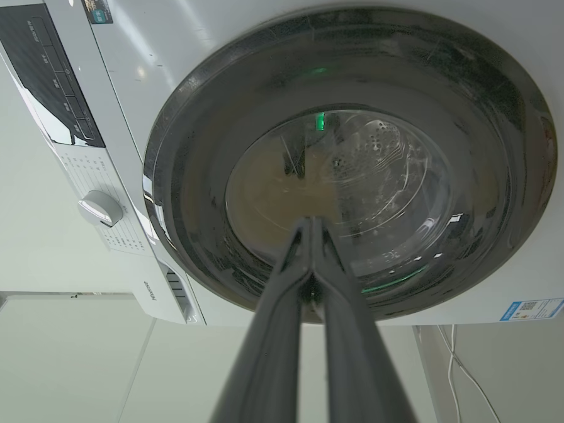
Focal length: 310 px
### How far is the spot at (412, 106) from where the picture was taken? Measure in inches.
Maybe 11.7 inches.

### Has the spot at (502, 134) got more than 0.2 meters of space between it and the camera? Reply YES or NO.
YES

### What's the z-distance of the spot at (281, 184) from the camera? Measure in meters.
It's roughly 0.430 meters from the lens.

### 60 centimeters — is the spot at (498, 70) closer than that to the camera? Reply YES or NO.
YES

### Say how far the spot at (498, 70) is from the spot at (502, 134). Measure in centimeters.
My estimate is 6.4 centimeters.

